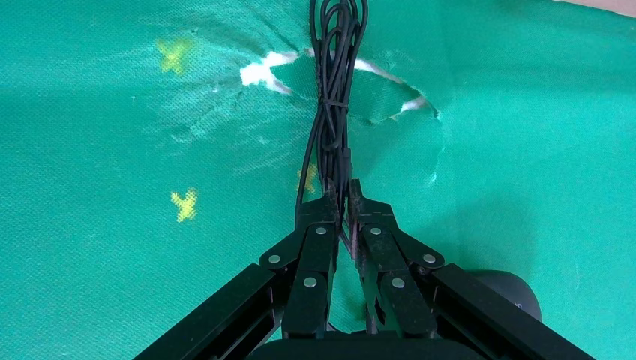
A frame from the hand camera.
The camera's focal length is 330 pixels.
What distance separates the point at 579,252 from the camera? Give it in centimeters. 19.5 cm
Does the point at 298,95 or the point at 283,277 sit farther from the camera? The point at 298,95
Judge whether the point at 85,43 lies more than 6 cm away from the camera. Yes
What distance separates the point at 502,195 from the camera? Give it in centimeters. 18.1 cm
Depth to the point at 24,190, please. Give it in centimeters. 12.2 cm
